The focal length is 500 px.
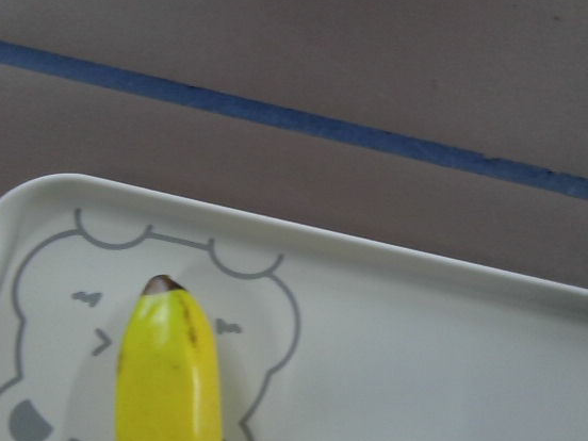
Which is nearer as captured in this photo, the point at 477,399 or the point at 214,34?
the point at 477,399

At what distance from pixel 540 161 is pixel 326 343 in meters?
0.127

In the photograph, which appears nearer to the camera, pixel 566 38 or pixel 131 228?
pixel 131 228

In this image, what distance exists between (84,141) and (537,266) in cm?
19.9

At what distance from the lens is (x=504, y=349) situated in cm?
20.4

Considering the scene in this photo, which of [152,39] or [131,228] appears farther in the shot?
[152,39]

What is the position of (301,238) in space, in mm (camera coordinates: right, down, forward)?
(3, 7, 200)

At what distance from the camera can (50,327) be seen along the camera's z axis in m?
0.186

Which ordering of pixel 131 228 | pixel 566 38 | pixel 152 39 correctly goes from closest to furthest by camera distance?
pixel 131 228 → pixel 152 39 → pixel 566 38

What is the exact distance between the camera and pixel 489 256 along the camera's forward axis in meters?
0.214

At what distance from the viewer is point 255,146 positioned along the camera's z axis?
213 millimetres

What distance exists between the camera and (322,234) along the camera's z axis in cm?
19.8

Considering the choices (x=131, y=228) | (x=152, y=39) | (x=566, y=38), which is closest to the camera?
(x=131, y=228)

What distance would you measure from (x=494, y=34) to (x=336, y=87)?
3.22 inches

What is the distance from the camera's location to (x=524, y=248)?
0.711 feet

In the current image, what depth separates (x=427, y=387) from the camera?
0.649ft

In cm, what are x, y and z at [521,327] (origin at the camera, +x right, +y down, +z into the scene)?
(9.5, 4.5, 20.7)

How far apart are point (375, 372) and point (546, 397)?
0.072m

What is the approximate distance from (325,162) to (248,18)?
0.245 feet

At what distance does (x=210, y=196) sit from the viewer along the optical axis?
20.6 centimetres

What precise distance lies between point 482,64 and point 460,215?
0.241 feet

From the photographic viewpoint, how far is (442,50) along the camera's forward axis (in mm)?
232

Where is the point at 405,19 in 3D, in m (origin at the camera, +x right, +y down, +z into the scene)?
(0.051, -0.093, 0.234)
